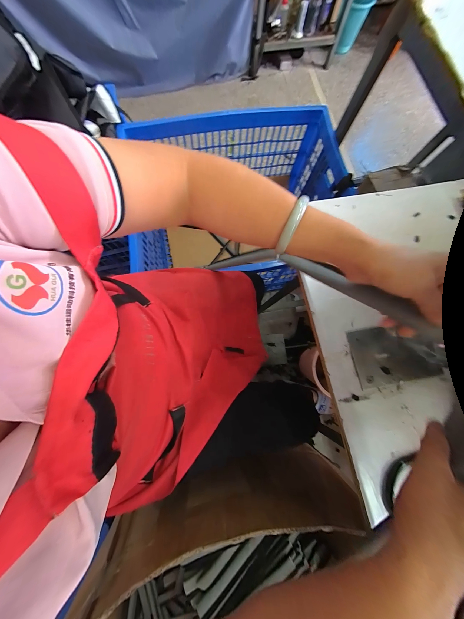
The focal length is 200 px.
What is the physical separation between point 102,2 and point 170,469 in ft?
6.19

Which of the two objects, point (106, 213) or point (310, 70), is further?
point (310, 70)

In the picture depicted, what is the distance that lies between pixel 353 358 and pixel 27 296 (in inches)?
15.84

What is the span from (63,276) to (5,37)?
766 millimetres

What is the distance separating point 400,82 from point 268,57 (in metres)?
0.92

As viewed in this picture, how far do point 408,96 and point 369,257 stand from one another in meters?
2.07

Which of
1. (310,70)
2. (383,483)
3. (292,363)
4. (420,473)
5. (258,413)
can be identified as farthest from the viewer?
(310,70)

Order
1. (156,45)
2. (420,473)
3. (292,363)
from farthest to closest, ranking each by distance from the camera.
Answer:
(156,45) → (292,363) → (420,473)

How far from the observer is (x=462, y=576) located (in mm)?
143

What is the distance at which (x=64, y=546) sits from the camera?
149mm

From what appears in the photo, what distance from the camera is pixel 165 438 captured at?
302 millimetres

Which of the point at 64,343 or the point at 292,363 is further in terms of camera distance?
the point at 292,363

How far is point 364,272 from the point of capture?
21.4cm

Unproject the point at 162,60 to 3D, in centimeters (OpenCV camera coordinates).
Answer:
(-40.9, -146.4, 115.4)

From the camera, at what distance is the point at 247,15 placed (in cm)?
106.3

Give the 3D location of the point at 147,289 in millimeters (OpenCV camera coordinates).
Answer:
(-183, -42, 425)

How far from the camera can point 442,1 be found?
0.50 m

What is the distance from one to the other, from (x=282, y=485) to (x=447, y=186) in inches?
27.30

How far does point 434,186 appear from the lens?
39.1 centimetres

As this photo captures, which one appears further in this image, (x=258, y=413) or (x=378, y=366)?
(x=258, y=413)

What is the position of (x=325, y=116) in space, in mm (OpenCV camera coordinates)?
(369, -763, 778)

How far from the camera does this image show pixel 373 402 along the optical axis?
30.7 centimetres

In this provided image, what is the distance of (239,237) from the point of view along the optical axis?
0.26 metres
